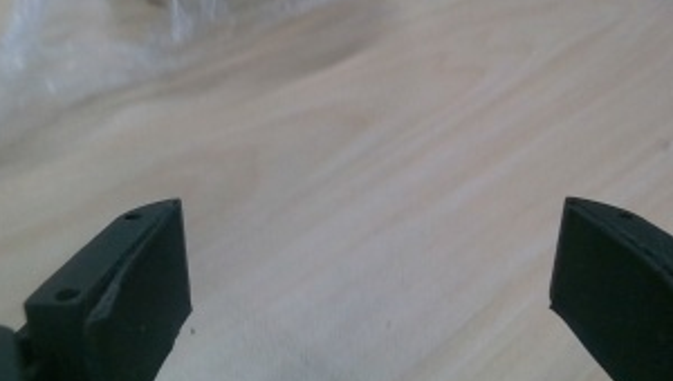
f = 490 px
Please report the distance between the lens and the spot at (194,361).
15.4 cm or so.

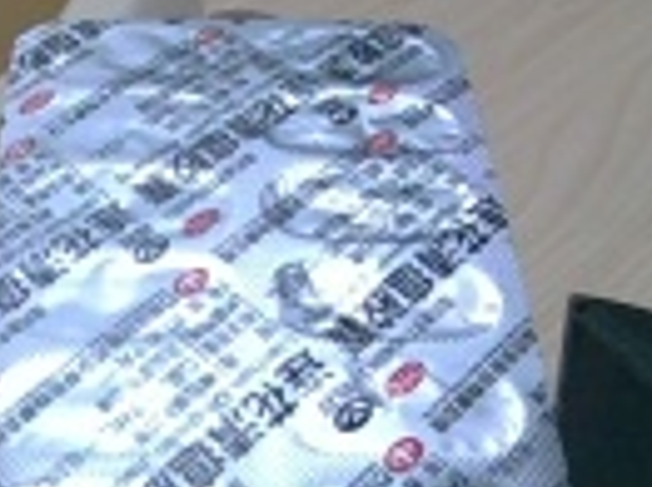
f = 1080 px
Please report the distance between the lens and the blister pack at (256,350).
10.1 cm or so.

